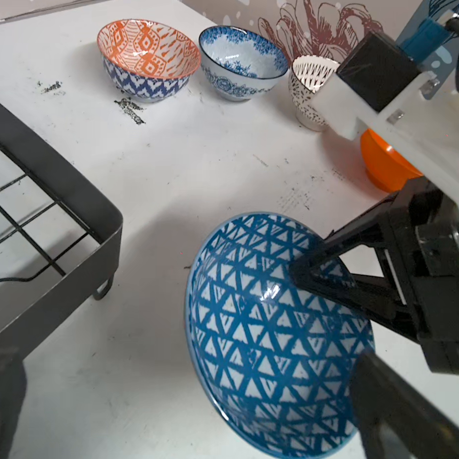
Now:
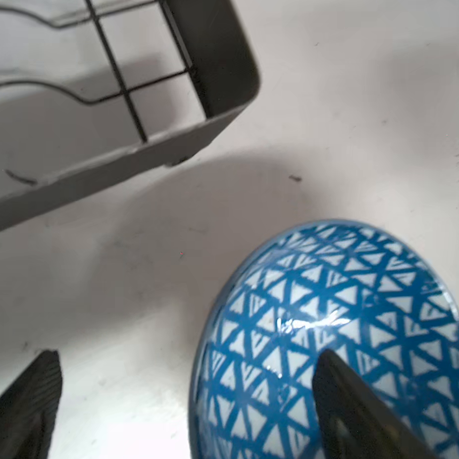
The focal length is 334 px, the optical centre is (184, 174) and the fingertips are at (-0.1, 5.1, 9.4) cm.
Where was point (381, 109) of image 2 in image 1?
[223, 201]
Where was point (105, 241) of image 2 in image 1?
[72, 372]
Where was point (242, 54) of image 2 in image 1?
[107, 204]
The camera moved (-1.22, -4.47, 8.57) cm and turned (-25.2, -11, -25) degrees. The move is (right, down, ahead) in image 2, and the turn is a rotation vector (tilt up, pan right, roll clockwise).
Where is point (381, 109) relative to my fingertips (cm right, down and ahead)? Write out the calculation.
Same point in image 1: (223, 201)
Lens distortion: small
Without the rotation = (223, 201) rotated by (25.2, 11, 25) degrees = (310, 82)
Shift in x = 310 - 381 = -71 px
Pixels from centre = 310 - 184 = 126 px
Depth = (focal length · move right - pixels from centre · move ahead) / shift = (334 · (-1.22) - 126 · 8.57) / (-71) = (-407.48 - 1079.82) / (-71) = -1487.3 / (-71) = 20.9 cm
Right of the camera ≈ 12.2 cm
Down from the camera ≈ -3.8 cm
Offset = (right, down, depth) - fingertips = (12.2, -3.8, 20.9) - (-0.1, 5.1, 9.4) = (12.3, -8.9, 11.5) cm
If I closed now, would that point be between the fingertips? no
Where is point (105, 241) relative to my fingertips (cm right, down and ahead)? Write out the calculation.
Same point in image 1: (72, 372)
Lens distortion: small, but non-square pixels can throw off triangulation
Estimated depth ≈ 16.1 cm
Right of the camera ≈ -3.8 cm
Down from the camera ≈ 3.0 cm
Offset = (right, down, depth) - fingertips = (-3.8, 3.0, 16.1) - (-0.1, 5.1, 9.4) = (-3.7, -2.1, 6.7) cm
If I closed now, would that point be between the fingertips? no
